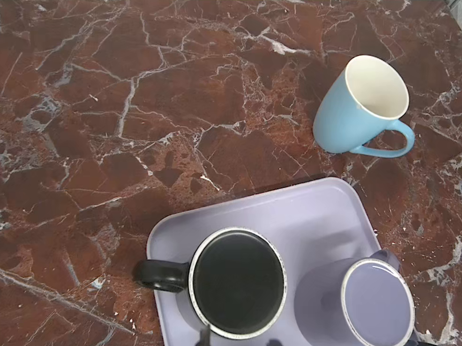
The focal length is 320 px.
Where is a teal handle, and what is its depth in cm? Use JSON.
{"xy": [395, 125], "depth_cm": 36.3}
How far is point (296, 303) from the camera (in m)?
0.34
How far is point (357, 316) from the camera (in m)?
0.27
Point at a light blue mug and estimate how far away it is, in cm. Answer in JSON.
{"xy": [379, 95], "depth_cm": 39.7}
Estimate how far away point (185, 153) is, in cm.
38.4
